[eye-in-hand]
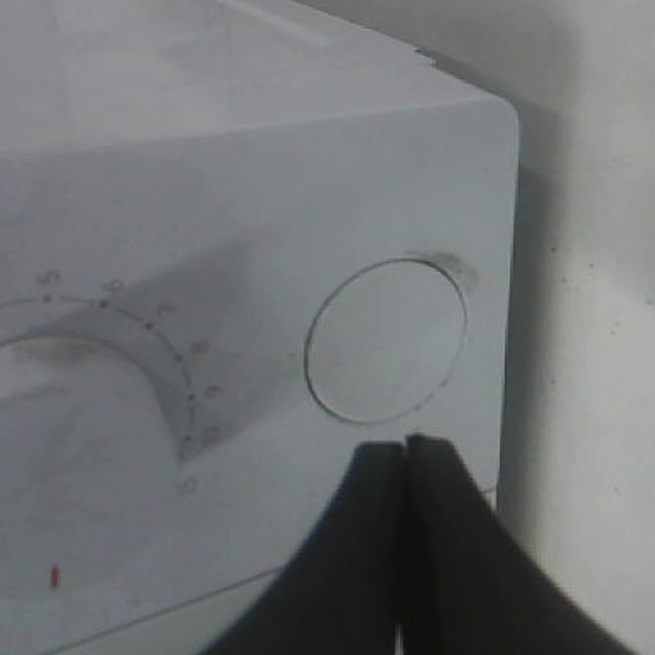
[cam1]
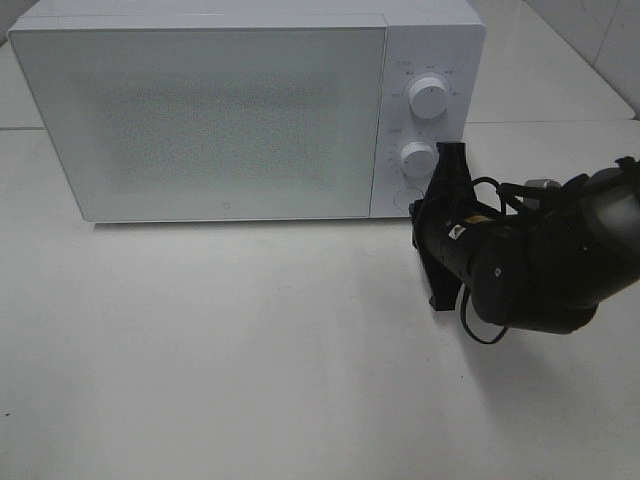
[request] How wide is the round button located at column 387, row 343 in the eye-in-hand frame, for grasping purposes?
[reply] 0.035 metres
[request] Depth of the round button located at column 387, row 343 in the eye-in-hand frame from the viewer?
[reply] 0.163 metres
